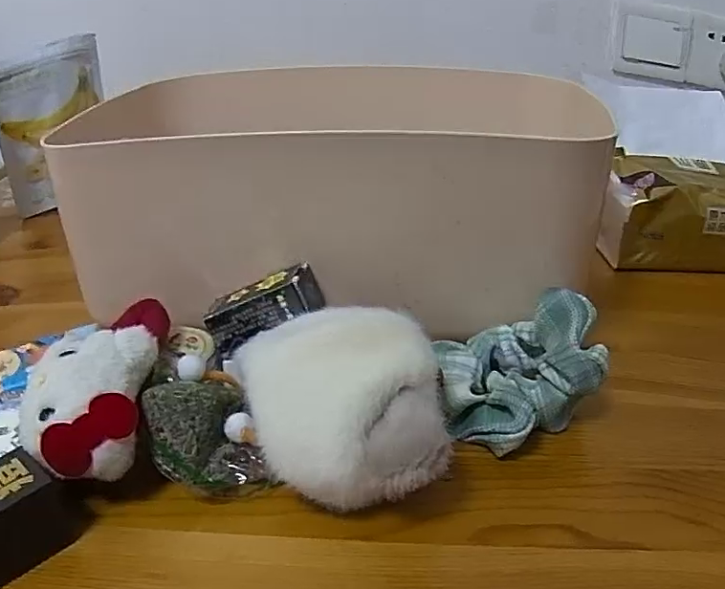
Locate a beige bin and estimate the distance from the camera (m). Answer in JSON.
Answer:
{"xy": [337, 205], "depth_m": 0.313}

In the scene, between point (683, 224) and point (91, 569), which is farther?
point (683, 224)

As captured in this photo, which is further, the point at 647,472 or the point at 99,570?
the point at 647,472

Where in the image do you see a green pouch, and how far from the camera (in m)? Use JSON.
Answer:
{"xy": [193, 434], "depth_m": 0.262}

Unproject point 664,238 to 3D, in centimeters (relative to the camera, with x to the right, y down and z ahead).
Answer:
(19.4, -4.4, 44.0)

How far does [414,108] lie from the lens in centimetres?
47.9

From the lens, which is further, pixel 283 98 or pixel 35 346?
pixel 283 98

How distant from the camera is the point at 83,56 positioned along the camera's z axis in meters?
0.608

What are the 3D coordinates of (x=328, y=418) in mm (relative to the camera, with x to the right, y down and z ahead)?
(-12, 42, 241)

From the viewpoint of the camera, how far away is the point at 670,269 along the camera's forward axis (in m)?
0.454

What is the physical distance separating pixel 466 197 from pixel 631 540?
15.7 centimetres

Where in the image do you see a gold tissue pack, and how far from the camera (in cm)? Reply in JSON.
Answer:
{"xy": [691, 214], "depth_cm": 43.0}

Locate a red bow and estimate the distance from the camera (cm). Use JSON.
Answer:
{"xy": [93, 405], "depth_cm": 25.2}

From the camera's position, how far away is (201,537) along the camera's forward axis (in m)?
0.246

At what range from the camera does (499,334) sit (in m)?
0.322

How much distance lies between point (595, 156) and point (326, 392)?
0.157 m

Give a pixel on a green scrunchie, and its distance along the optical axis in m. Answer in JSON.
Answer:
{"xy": [523, 372], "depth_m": 0.306}

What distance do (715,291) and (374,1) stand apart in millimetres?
475

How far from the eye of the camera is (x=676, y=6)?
2.249ft

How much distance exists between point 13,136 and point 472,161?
0.454 metres

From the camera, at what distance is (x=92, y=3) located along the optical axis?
0.733m

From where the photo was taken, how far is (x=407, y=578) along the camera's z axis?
0.227m
